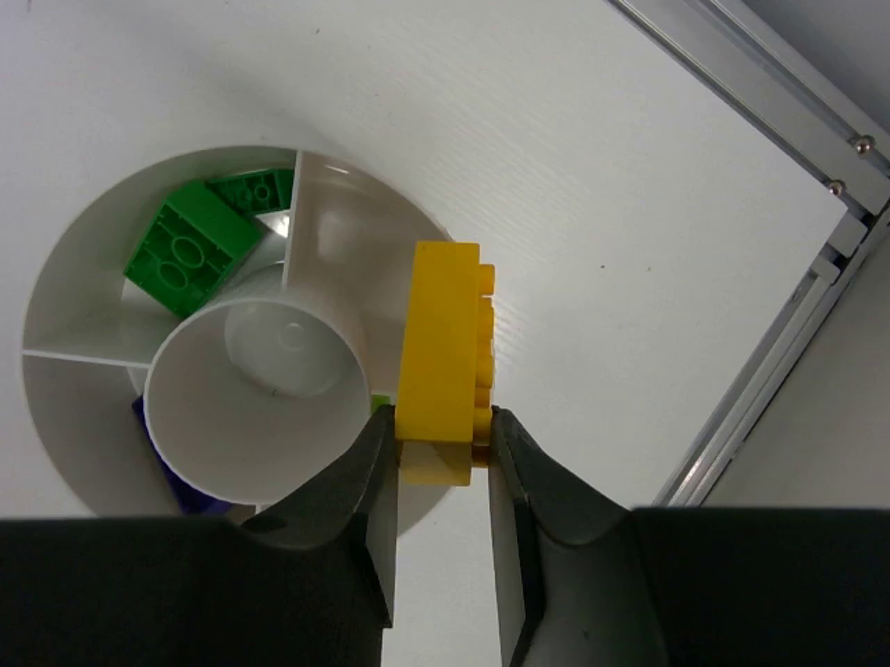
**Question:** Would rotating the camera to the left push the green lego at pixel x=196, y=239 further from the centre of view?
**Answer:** no

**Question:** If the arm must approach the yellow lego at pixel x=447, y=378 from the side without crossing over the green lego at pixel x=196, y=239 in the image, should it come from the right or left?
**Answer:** right

